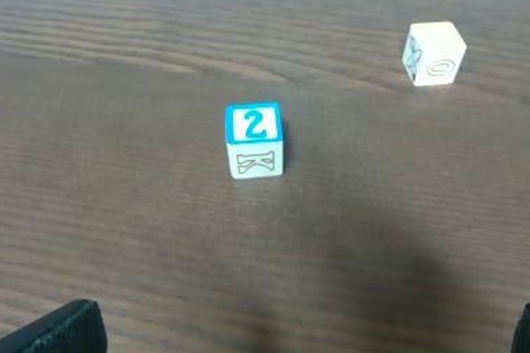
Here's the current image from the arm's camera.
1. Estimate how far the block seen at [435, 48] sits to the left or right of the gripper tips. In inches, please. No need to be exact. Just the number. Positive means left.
-3
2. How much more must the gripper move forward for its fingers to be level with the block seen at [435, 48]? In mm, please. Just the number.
224
